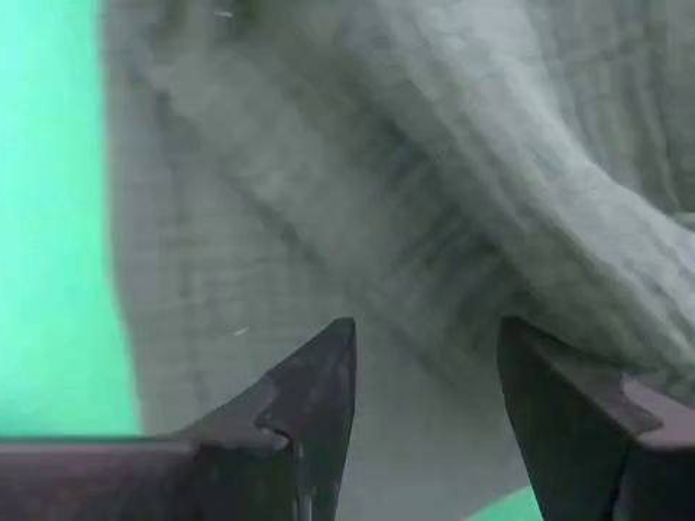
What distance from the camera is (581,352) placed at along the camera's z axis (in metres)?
0.08

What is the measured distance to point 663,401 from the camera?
0.208 ft

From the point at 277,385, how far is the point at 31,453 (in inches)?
1.47

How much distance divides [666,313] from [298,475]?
0.06 meters

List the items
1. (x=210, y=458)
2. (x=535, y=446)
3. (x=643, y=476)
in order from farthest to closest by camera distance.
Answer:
(x=535, y=446) → (x=643, y=476) → (x=210, y=458)

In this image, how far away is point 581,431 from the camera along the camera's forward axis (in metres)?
0.07

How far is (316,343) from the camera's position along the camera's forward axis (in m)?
0.09

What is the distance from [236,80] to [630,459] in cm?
11.8

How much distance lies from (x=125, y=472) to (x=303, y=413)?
0.095 ft

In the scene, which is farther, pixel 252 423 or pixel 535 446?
pixel 535 446

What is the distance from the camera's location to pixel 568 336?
0.08m

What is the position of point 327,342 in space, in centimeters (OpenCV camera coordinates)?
(-0.3, 1.5, 8.8)

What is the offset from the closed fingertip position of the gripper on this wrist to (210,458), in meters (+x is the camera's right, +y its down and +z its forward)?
(-0.030, -0.004, -0.072)

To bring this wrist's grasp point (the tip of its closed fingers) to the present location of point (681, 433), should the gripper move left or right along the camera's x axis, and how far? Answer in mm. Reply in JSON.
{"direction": "right", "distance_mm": 22}

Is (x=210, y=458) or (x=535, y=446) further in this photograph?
(x=535, y=446)

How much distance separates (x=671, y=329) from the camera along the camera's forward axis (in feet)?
0.23

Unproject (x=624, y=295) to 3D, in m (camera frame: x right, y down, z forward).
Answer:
(0.044, 0.006, 0.072)

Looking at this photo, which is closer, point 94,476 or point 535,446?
point 94,476

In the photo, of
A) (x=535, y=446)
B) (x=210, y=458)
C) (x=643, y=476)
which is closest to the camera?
(x=210, y=458)

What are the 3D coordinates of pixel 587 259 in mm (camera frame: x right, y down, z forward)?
(39, 0, 74)

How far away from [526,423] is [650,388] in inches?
1.07

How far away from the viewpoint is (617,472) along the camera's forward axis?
0.201ft

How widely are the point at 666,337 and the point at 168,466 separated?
0.07 metres

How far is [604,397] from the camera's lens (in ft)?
0.22

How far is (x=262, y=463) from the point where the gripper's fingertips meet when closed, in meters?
0.07

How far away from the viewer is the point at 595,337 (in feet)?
0.26
